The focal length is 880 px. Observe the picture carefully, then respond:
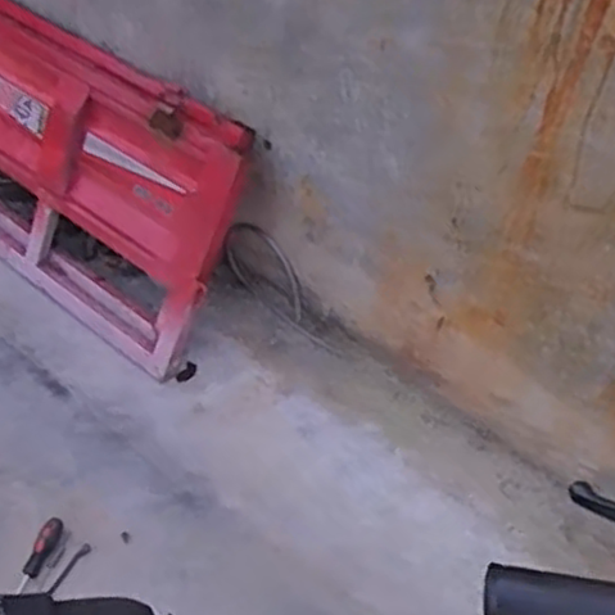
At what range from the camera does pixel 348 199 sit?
152.6cm

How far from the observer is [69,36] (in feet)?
5.400

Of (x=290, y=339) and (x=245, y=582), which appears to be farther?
(x=290, y=339)

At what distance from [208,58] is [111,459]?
72.2 cm

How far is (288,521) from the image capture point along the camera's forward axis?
1.503 m

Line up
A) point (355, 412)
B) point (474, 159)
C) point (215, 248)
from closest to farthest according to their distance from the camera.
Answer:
point (474, 159) → point (215, 248) → point (355, 412)

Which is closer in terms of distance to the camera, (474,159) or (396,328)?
(474,159)

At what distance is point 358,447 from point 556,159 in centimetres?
64.3

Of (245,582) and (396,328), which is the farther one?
(396,328)

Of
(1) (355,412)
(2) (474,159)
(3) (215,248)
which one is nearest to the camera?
(2) (474,159)

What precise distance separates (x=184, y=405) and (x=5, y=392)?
0.336 metres

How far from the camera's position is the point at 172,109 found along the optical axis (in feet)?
5.059

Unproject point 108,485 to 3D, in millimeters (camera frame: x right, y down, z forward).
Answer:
(-346, 310, 1496)

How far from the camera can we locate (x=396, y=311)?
157.9cm

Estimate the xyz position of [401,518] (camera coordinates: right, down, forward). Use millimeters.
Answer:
(156, 356, 1505)

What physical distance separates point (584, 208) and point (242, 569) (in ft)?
2.519

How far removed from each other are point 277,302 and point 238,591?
577 millimetres

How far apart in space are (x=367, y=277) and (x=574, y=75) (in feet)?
1.880

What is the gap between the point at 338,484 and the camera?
155.1 centimetres

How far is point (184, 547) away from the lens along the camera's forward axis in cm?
145.5

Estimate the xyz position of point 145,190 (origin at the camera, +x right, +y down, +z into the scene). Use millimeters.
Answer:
(-301, -217, 1614)

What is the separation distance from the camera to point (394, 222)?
4.862 feet

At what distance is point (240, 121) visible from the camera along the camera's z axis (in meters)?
1.532
